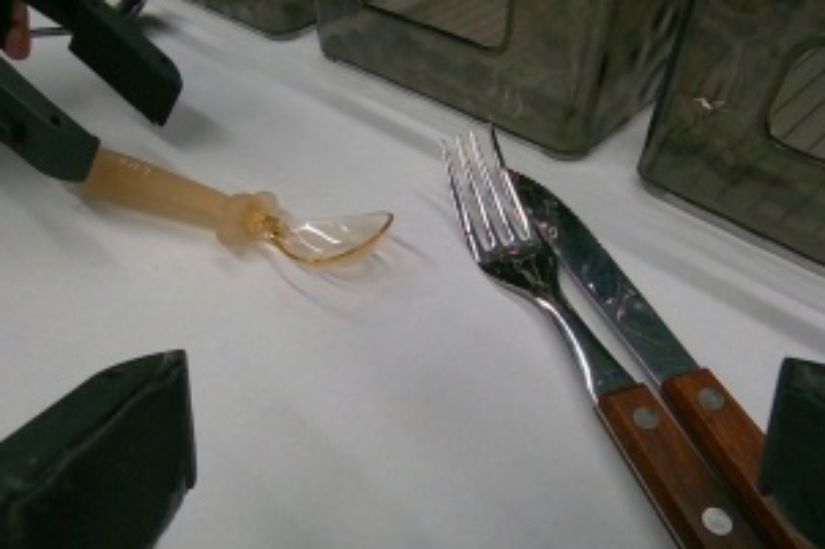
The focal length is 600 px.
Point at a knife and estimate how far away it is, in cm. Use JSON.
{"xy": [728, 435], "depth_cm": 13.4}
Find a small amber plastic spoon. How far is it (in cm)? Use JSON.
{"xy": [127, 181], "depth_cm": 20.4}
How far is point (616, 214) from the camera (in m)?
0.201
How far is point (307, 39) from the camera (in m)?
0.302
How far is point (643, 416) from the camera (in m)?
0.139
